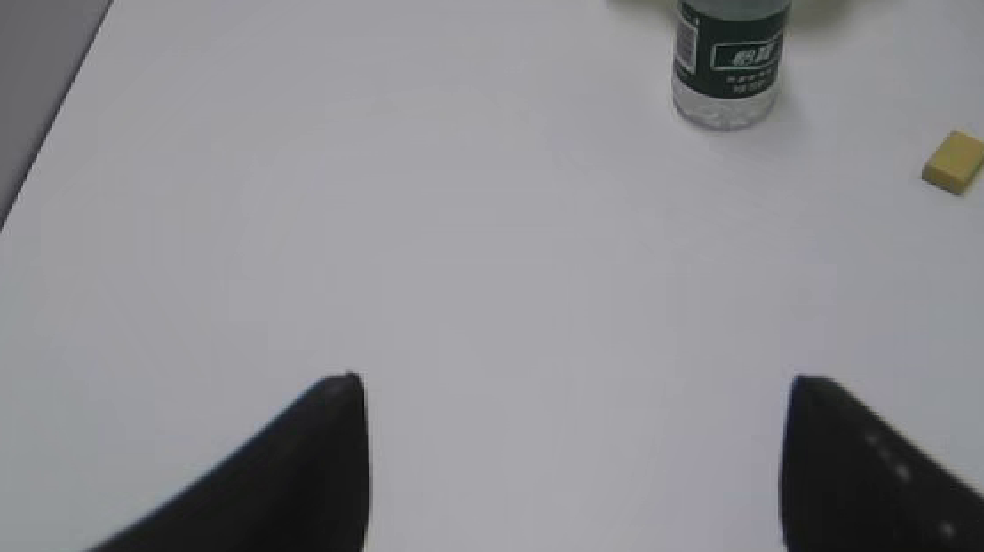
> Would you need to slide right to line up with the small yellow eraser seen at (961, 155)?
yes
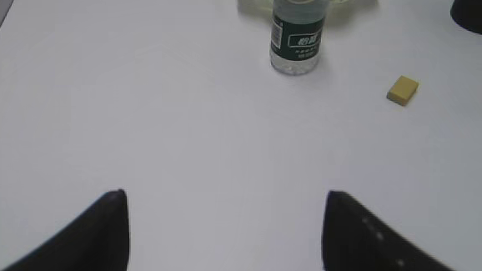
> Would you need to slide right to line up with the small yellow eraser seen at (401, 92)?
yes
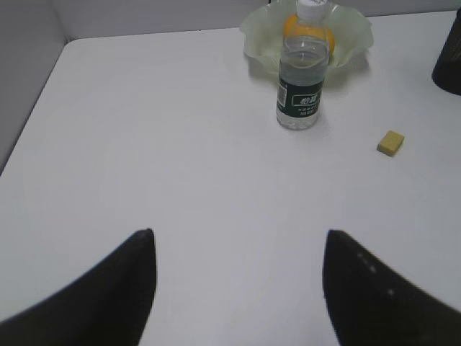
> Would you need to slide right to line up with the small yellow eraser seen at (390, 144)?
yes
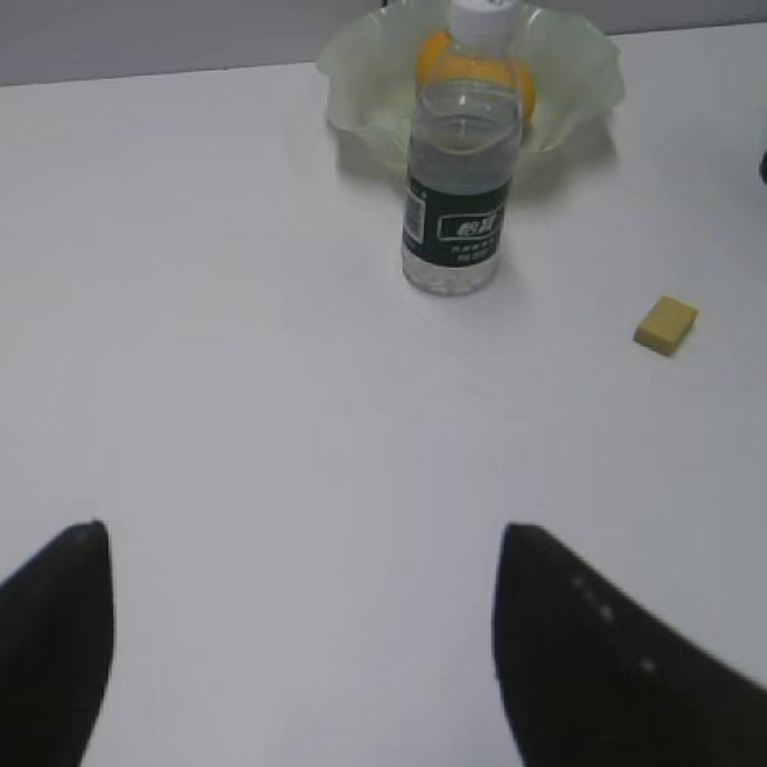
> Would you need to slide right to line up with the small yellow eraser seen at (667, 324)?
yes
